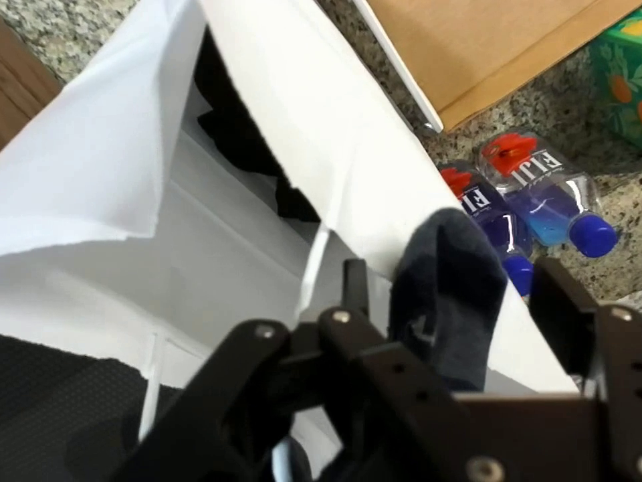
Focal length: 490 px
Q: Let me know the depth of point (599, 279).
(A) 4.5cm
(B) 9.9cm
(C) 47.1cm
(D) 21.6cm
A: (C) 47.1cm
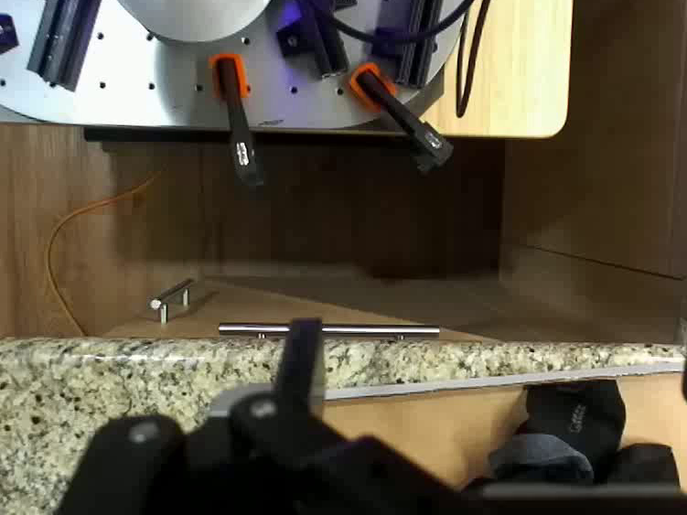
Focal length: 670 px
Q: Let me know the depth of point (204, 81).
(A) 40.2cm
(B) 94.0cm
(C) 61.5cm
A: (C) 61.5cm
